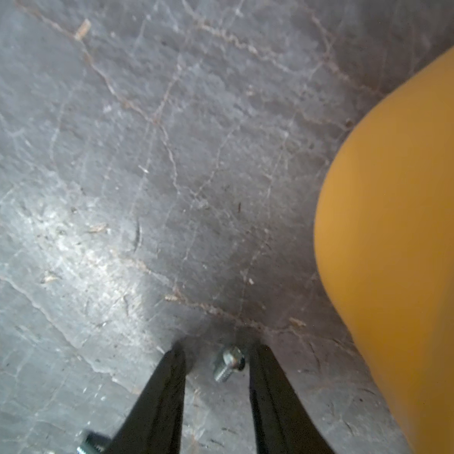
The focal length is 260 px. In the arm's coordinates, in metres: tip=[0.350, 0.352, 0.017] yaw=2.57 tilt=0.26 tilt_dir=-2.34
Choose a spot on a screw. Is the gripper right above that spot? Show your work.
Screw: at (232, 363)
Spot straight below the gripper: (219, 367)
Gap right in the image ≈ 0.005 m
Gap up in the image ≈ 0.003 m
Image right, in the arm's axes = (cos(yaw), sin(yaw)) = (cos(2.57), sin(2.57)) = (-0.841, 0.541)
Image up, in the arm's axes = (-sin(yaw), cos(yaw)) = (-0.541, -0.841)
Move = gap right × image right + gap up × image up = 0.005 × (-0.841, 0.541) + 0.003 × (-0.541, -0.841) = (-0.006, 0.000) m
Goal = tip + move = (0.350, 0.352) + (-0.006, 0.000) = (0.344, 0.352) m
Distance to move = √((-0.006)² + 0.000²) = 0.006 m
Lined up (within 0.02 m)? 0.006 < 0.02, so yes
